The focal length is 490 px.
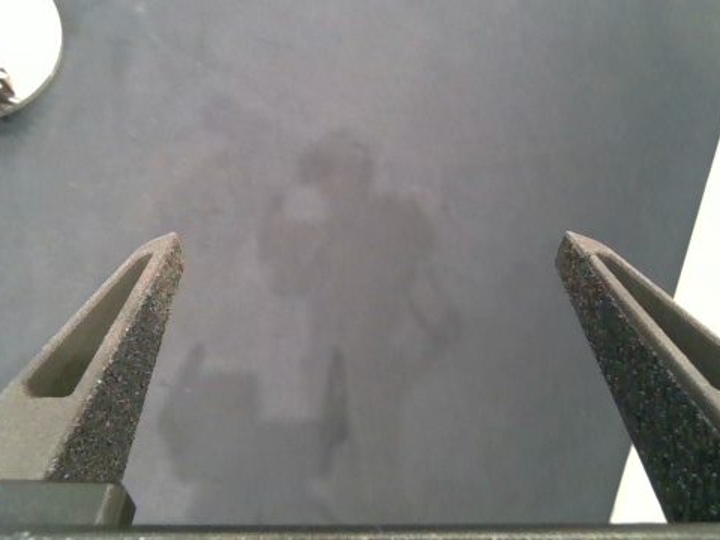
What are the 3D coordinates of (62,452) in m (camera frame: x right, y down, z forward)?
(-0.043, 0.026, 0.067)

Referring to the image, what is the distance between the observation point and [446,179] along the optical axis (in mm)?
426

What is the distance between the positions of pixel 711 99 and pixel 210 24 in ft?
1.64

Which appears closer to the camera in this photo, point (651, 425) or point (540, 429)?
point (651, 425)

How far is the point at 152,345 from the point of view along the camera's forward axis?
102mm

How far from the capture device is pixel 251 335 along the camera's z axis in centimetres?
36.0

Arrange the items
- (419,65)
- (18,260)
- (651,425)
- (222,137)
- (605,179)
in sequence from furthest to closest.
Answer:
(605,179), (419,65), (222,137), (18,260), (651,425)

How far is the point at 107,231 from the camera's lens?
0.34 meters

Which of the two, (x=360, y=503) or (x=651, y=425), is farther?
(x=360, y=503)

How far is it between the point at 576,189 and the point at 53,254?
0.44 meters

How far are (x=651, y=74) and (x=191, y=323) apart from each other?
0.51 m

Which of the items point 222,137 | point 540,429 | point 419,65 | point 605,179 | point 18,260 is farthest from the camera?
point 605,179

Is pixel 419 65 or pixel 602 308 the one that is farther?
pixel 419 65

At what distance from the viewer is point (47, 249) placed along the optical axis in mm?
330

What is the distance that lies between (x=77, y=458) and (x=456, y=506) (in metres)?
0.36

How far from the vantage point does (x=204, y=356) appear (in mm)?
348

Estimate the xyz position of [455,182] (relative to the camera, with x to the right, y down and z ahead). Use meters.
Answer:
(0.081, -0.076, 0.427)

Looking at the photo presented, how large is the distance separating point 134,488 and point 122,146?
24.8cm

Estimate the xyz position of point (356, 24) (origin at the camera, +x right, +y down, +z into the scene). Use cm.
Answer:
(-0.4, -21.6, 42.9)

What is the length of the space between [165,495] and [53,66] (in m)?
0.33

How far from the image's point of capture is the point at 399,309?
39.5 cm

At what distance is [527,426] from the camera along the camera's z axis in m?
0.41

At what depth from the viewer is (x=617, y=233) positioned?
463mm
